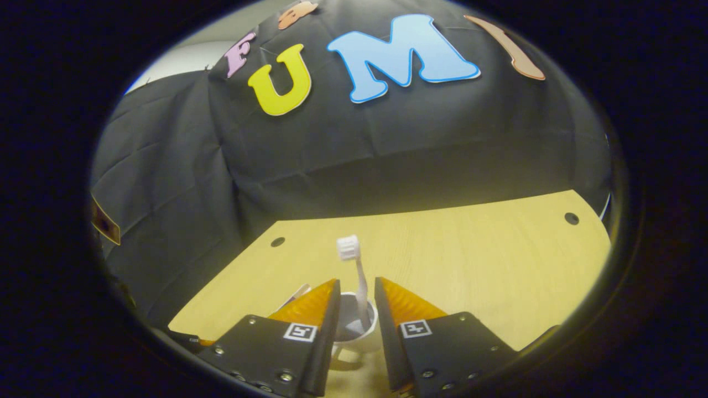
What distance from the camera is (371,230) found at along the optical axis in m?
0.453

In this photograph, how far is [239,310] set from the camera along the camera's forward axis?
25.5 cm

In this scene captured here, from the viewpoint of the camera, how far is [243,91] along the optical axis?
19.71 inches

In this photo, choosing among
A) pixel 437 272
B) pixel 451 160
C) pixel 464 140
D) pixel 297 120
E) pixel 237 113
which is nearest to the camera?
pixel 437 272

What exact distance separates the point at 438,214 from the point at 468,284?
24.9 cm

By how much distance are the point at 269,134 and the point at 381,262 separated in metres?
0.611

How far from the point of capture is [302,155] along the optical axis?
0.559m

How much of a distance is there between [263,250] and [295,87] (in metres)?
0.611

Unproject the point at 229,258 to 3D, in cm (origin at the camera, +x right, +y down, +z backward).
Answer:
(-65.5, 32.7, -73.1)

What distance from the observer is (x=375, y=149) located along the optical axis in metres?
0.453

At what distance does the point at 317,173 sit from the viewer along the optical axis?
57.1 centimetres

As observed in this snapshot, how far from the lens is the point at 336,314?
101 millimetres

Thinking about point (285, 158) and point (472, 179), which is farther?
point (285, 158)

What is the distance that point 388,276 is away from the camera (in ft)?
0.930

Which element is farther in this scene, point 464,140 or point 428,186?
point 428,186

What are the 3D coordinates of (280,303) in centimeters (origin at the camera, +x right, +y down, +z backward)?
(-13.9, 21.3, -26.9)

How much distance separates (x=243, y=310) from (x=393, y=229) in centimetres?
41.7

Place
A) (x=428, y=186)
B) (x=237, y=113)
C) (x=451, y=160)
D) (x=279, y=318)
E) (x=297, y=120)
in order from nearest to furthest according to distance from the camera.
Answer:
(x=279, y=318) < (x=451, y=160) < (x=428, y=186) < (x=297, y=120) < (x=237, y=113)

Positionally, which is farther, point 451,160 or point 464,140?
point 451,160

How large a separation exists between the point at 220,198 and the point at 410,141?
2.946ft

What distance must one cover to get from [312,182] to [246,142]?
0.390m

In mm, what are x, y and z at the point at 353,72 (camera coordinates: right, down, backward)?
(-2, -402, -354)

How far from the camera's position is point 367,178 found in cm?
50.8
